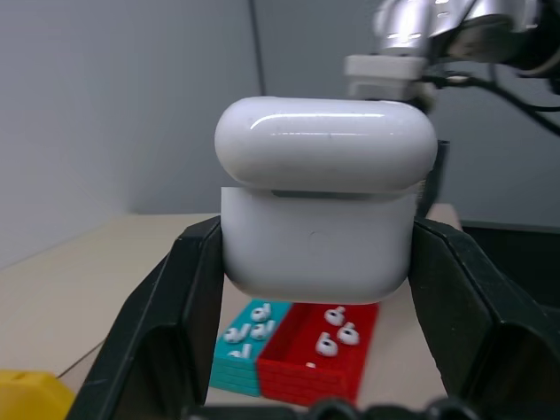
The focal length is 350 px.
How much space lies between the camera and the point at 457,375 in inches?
2.61

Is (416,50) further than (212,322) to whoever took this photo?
Yes

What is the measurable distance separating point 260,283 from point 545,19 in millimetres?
350

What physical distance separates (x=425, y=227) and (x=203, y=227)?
0.06 meters

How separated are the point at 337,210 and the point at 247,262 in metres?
0.03

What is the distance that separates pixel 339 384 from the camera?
23.3 cm

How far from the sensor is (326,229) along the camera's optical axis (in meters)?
0.09

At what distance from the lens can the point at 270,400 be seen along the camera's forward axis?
0.26 meters

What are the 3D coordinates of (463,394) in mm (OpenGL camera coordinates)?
(35, -35, -65)

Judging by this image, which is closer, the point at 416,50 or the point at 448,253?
the point at 448,253

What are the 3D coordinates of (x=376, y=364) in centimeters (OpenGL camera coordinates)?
(7.9, -12.7, -28.4)

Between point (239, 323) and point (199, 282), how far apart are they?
30.3 centimetres

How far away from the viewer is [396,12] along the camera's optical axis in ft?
0.92

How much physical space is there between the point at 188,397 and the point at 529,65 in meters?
0.39

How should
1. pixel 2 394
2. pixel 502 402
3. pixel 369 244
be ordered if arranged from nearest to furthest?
pixel 502 402, pixel 369 244, pixel 2 394

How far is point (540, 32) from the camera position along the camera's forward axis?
29.1 cm

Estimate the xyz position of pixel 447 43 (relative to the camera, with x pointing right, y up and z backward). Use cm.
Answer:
(13.6, 13.5, -28.0)

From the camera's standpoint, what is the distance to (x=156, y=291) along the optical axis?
6.5cm

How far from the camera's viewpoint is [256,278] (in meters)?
0.09

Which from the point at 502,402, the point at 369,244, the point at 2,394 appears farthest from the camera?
the point at 2,394

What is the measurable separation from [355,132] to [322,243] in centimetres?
2.8

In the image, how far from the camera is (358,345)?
1.002 ft
